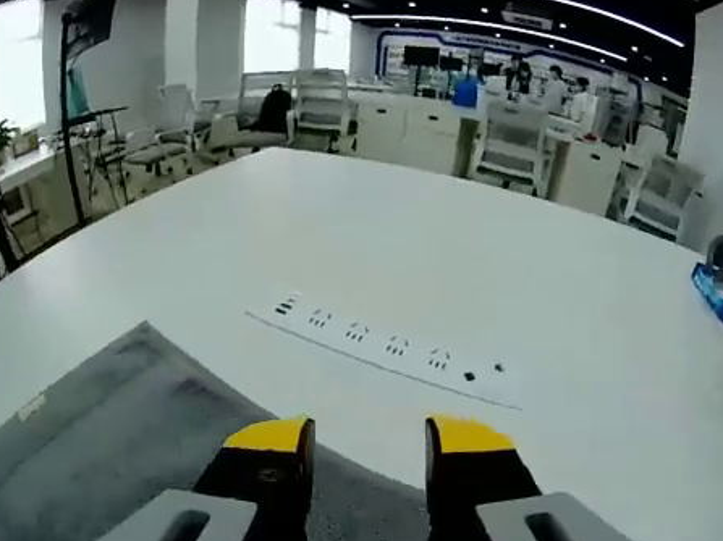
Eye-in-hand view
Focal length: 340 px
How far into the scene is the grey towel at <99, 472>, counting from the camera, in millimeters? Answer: About 172mm
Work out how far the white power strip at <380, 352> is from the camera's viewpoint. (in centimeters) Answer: About 31.7cm
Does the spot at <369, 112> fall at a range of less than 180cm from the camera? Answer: Nope
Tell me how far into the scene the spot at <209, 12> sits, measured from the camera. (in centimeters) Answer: About 285.5cm
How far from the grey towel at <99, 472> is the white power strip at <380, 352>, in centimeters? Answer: About 27.9cm
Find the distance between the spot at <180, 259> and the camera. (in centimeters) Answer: About 43.2cm
